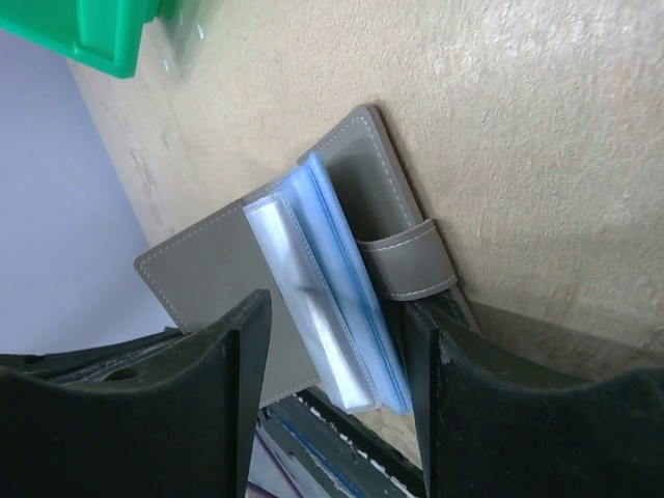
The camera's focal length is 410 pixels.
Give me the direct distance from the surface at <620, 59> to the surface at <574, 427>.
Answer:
6.7cm
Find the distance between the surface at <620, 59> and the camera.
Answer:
7.4cm
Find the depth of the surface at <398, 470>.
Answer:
24.0cm
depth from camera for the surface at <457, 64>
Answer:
10.0cm
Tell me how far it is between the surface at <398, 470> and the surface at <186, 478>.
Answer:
19.8cm
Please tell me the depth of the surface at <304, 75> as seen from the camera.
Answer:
15.0cm
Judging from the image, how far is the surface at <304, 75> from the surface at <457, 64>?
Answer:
6.8cm
